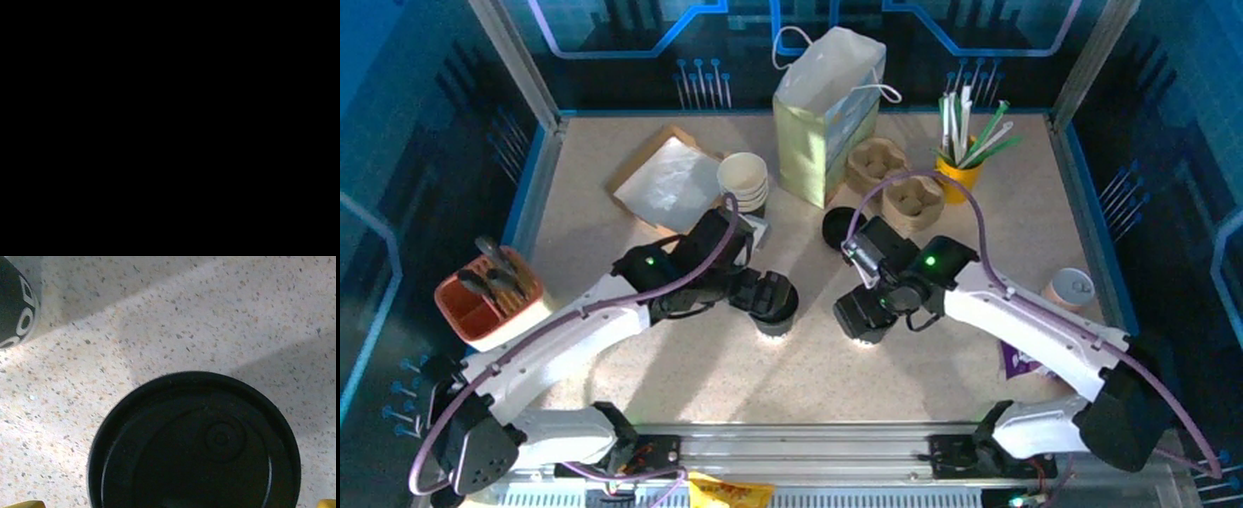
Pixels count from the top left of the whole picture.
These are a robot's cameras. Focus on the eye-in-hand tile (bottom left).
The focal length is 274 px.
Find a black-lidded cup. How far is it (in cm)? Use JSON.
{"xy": [194, 474], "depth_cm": 11.5}
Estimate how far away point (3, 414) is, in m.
0.216
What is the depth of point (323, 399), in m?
0.220
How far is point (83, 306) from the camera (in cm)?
20.8
